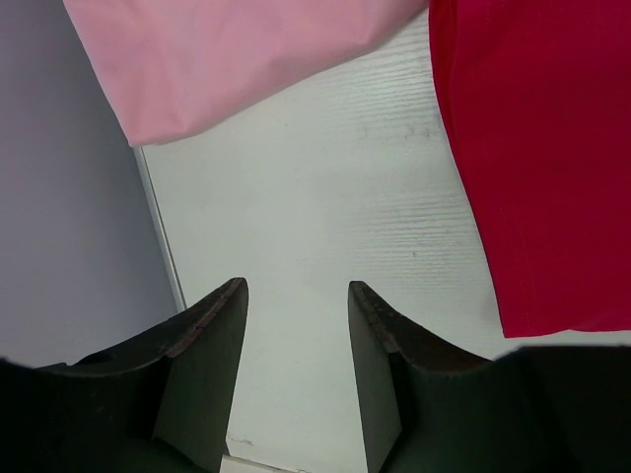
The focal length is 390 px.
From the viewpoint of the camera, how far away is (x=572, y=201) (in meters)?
0.218

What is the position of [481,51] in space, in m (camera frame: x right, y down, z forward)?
(0.091, -0.103, 0.205)

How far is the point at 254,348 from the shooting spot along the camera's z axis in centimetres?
36.5

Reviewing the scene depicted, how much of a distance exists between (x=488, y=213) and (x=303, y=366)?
0.206 m

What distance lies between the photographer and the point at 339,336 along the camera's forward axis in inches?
12.64

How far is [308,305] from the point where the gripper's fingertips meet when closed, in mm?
178

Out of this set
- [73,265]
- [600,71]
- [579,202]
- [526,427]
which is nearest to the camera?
[526,427]

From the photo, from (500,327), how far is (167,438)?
0.249m

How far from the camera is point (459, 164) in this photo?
23.4 cm

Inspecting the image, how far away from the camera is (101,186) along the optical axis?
1.175 feet

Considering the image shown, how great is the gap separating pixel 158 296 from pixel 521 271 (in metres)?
0.345

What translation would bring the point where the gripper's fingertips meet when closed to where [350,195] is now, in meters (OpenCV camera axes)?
(0.033, -0.051, 0.126)

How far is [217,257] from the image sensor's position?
0.346m

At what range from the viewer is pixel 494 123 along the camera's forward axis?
217 mm

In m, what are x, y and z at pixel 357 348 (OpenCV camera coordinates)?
(0.014, 0.033, 0.120)

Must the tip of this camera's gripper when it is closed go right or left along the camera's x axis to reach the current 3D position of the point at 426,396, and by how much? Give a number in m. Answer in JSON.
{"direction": "right", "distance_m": 0.021}

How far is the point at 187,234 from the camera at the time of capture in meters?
0.351

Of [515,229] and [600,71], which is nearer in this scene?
[600,71]

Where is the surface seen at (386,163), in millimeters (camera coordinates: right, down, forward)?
(50, -53, 258)

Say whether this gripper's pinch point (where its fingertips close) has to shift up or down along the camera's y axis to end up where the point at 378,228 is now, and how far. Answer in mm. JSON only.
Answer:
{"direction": "up", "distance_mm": 27}

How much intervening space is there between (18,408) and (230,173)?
28.3 centimetres

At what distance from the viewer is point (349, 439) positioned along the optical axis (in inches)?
13.97

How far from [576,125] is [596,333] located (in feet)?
0.428

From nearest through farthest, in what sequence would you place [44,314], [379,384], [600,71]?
1. [379,384]
2. [600,71]
3. [44,314]

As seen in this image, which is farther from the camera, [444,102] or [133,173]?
[133,173]

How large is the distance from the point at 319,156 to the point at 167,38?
0.135 m
